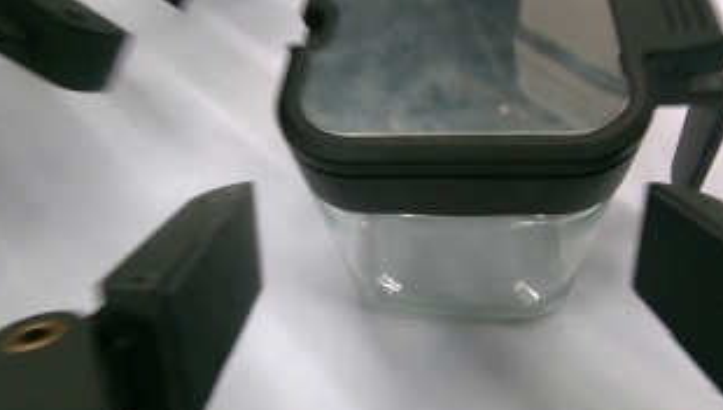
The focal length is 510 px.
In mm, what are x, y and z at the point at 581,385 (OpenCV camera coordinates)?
(63, 52, 142)

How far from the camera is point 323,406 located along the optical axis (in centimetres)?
15.2

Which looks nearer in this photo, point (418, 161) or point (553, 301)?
point (418, 161)

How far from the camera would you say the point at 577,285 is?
0.515 feet

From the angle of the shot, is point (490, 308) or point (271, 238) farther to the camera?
point (271, 238)

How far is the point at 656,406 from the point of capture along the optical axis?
5.32 inches

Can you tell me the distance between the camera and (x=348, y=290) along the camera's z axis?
0.170 m

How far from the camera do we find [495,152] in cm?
8.9

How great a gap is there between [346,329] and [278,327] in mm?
22

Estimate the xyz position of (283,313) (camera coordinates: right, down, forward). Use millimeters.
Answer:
(-25, 35, 169)

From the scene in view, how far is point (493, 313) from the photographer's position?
0.156m

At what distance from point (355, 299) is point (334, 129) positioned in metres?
0.085

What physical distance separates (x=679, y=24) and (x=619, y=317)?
9.1cm

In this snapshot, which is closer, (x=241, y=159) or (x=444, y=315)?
(x=444, y=315)

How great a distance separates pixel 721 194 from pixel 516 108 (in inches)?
4.69

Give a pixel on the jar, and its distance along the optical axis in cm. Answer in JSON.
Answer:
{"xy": [462, 138], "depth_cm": 9.1}

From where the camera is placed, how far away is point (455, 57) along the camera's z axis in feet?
0.345

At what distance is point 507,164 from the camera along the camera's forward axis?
8.9cm
